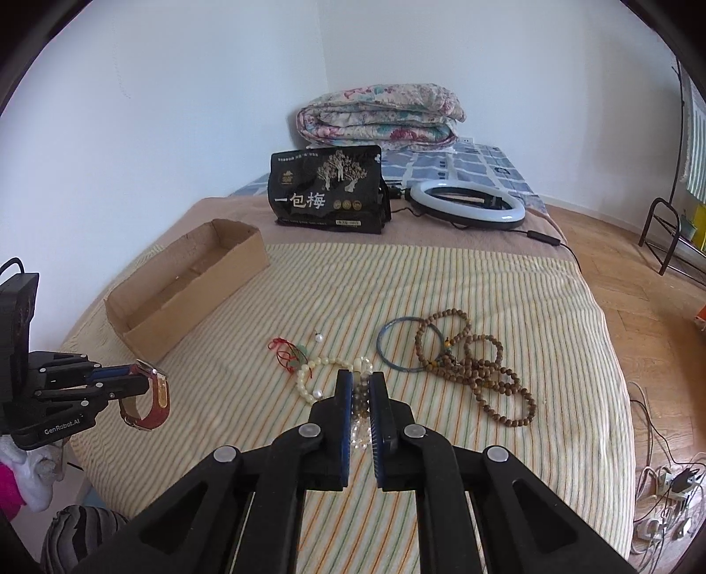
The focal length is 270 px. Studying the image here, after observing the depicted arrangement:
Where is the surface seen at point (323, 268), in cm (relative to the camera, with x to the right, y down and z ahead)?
(-4.6, -5.6, 39.0)

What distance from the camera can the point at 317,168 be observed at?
0.44 meters

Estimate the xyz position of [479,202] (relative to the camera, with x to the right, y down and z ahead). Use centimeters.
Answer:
(26.6, -22.2, 50.8)

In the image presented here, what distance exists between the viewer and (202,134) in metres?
0.64

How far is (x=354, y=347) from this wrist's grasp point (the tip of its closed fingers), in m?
0.15

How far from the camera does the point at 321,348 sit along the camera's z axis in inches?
11.25

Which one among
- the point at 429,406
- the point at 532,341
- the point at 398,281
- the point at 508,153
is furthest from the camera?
the point at 508,153

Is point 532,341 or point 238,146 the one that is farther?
point 238,146

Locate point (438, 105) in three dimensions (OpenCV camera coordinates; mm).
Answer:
(325, -780, 803)

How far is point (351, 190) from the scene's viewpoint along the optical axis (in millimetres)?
433

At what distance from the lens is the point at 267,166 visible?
1002 millimetres

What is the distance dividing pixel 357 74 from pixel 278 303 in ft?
5.22

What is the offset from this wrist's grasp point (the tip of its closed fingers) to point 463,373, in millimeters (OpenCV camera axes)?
(98, 24, 99)

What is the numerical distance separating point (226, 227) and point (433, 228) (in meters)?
0.38

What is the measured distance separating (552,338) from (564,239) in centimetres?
35.1

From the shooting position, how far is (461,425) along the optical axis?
8.09 inches

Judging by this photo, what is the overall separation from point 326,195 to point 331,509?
1.518 feet

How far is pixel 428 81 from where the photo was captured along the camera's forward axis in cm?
108.8

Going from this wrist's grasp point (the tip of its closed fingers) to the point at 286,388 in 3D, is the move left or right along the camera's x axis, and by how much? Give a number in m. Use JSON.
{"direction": "left", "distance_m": 0.069}

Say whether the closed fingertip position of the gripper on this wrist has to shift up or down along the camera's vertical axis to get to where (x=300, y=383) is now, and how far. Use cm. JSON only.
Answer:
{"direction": "down", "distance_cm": 3.7}

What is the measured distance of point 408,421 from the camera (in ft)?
0.26

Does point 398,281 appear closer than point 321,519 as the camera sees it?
No

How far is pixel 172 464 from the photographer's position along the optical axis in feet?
0.62

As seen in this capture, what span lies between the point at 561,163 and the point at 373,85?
1.19 meters

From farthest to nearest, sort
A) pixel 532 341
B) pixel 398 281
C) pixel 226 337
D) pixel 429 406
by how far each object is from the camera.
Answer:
1. pixel 398 281
2. pixel 226 337
3. pixel 532 341
4. pixel 429 406

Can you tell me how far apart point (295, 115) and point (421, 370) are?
4.428ft
